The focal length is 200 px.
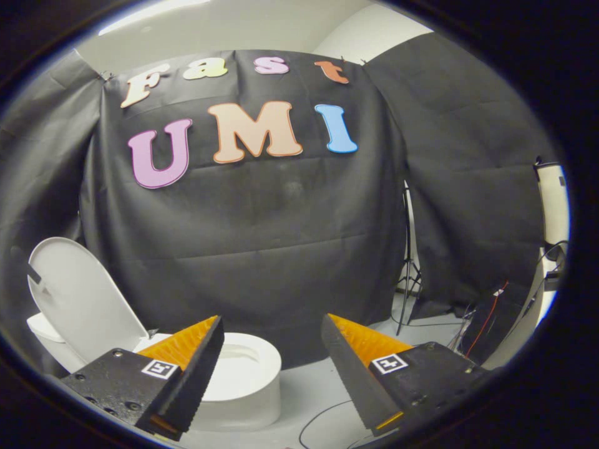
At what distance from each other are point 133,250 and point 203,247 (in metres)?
0.315

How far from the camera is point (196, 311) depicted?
0.644 meters

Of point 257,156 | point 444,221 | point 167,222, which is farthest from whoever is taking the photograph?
point 444,221

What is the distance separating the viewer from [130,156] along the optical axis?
1.939 ft

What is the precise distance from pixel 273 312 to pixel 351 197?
617 mm

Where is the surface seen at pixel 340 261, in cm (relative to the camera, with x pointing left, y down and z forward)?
(-16.7, 16.9, 78.7)

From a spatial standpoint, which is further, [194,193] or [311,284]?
[311,284]

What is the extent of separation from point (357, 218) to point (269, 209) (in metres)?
0.356

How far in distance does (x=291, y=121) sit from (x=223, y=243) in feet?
2.126

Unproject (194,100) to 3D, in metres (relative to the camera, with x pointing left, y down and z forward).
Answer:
(0.465, -0.682, 0.664)

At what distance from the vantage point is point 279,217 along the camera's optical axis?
73.6 centimetres

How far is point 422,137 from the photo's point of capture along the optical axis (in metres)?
0.839

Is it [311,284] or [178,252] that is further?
[311,284]

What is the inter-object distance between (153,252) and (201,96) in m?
0.842

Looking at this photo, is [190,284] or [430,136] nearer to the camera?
[190,284]

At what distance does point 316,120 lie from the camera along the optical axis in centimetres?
80.1

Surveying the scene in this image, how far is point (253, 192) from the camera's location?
71.7 centimetres

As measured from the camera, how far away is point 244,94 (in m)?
0.725

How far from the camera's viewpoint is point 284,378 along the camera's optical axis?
0.604 meters

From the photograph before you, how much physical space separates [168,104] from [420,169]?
1310 millimetres

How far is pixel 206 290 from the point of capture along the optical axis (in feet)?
2.161

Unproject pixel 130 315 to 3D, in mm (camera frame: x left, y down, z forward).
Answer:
(565, 363, 428)

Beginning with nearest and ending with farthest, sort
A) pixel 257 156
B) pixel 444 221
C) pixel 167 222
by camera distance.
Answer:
1. pixel 167 222
2. pixel 257 156
3. pixel 444 221
